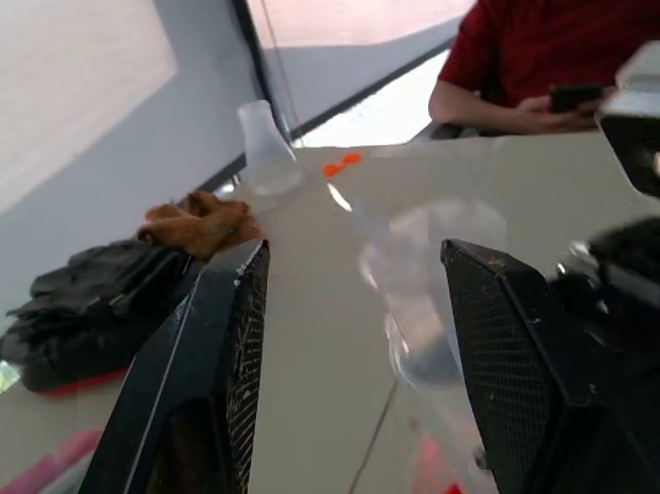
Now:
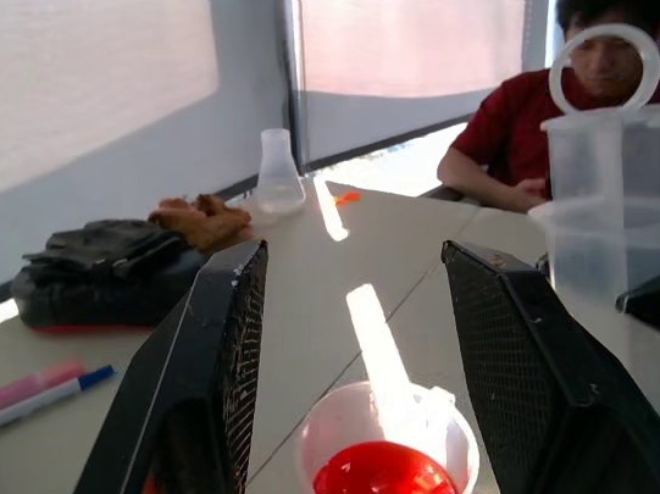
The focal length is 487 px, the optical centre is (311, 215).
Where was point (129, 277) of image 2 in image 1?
[132, 312]
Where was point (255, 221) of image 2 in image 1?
[254, 209]
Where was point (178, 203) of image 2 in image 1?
[167, 210]
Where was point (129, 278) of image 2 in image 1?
[132, 314]
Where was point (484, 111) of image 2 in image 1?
[465, 33]
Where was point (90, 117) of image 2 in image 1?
[46, 134]
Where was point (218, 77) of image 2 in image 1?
[176, 58]
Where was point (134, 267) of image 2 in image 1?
[135, 300]
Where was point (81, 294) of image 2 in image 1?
[82, 344]
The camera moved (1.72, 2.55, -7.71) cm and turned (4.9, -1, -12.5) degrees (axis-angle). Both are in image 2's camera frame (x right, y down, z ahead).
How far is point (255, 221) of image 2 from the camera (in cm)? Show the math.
In image 1: (254, 209)
Lens distortion: small
Without the rotation = (254, 209) rotated by (-4.9, 1, 12.5) degrees = (261, 239)
Disparity in y = 239 - 221 = 18 px
Pixels from centre = 239 - 215 = 24 px
Depth = (focal length * move down - pixels from centre * move ahead) / disparity = (487 * 2.55 - 24 * (-7.71)) / 18 = (1241.85 - (-185.04)) / 18 = 1426.89 / 18 = 79.3 cm
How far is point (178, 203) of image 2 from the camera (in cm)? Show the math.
In image 1: (167, 210)
Lens distortion: small
Without the rotation = (167, 210) rotated by (-4.9, 1, 12.5) degrees = (176, 221)
Disparity in y = 221 - 203 = 18 px
Pixels from centre = 221 - 215 = 6 px
Depth = (focal length * move down - pixels from centre * move ahead) / disparity = (487 * 2.55 - 6 * (-7.71)) / 18 = (1241.85 - (-46.26)) / 18 = 1288.11 / 18 = 71.6 cm
